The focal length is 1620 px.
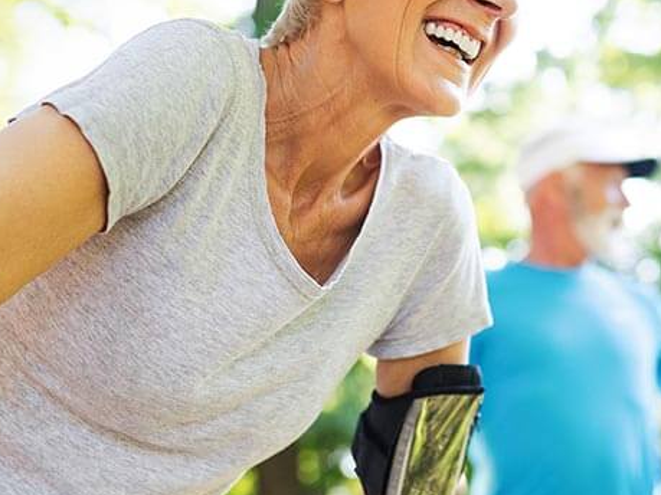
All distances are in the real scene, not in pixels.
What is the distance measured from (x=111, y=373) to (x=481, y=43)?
596mm

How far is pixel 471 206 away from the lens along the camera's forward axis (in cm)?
199

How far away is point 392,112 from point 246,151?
0.21 meters

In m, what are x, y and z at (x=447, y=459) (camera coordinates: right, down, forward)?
(0.16, 0.28, 2.15)

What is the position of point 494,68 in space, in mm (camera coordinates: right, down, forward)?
(205, -224, 2017)

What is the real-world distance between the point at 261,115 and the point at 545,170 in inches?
104

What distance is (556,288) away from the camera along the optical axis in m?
4.12

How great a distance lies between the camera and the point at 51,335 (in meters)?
1.70

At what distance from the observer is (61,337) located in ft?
5.55

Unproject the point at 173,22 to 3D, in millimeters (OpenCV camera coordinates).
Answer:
(-155, -225, 1652)

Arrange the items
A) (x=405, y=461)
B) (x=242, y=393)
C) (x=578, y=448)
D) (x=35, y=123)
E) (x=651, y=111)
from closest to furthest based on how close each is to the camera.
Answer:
(x=35, y=123)
(x=242, y=393)
(x=405, y=461)
(x=578, y=448)
(x=651, y=111)

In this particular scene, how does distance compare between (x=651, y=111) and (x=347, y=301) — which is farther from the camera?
(x=651, y=111)

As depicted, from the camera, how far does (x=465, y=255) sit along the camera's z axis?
2.01m

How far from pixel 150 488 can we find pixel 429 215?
1.54 feet

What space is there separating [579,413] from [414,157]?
2.11 m

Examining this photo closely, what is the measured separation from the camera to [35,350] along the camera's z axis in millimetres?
1698

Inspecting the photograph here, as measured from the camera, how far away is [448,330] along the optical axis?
6.79ft

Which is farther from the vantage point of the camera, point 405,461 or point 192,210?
point 405,461

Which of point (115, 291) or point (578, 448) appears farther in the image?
point (578, 448)

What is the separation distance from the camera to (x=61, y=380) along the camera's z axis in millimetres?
1697

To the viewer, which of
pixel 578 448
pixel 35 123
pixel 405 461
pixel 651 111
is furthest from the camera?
pixel 651 111

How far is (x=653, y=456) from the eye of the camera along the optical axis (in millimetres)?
4040

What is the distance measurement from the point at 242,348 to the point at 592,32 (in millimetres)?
12903
